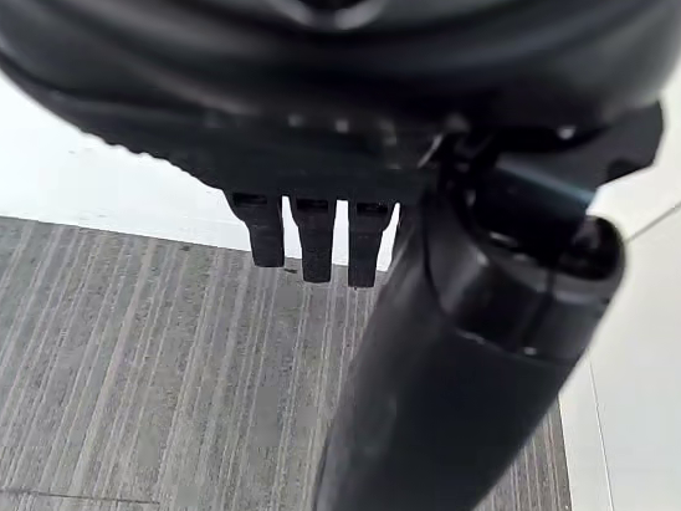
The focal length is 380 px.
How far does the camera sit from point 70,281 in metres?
0.745

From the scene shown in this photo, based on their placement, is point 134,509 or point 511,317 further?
point 134,509

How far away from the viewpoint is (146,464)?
605 millimetres

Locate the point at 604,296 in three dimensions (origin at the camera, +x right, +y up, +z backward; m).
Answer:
(0.039, -0.006, -0.052)

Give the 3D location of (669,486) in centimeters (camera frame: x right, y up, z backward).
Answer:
(41.0, -28.8, -41.8)

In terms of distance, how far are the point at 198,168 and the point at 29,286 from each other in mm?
855

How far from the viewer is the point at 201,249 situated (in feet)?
2.564

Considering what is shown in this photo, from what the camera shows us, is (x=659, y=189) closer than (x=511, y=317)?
No

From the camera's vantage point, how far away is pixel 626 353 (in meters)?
0.521

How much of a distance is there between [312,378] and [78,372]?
1.276 ft

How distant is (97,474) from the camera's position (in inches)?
23.52

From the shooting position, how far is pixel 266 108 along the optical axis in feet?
0.187

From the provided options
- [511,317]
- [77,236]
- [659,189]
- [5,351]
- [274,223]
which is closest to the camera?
[511,317]

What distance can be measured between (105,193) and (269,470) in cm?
54.8

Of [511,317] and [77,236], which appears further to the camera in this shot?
[77,236]

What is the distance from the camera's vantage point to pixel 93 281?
0.746 metres

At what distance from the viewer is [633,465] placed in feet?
1.569

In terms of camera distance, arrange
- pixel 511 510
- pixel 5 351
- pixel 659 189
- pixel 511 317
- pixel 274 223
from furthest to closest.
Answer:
pixel 5 351 > pixel 511 510 > pixel 659 189 > pixel 274 223 > pixel 511 317

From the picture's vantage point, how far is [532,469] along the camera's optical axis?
1.960 ft

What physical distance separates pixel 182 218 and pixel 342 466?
0.747m

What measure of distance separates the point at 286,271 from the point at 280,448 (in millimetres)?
320

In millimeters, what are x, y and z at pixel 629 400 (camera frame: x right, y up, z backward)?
(420, -211, -503)

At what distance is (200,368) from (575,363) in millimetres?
700
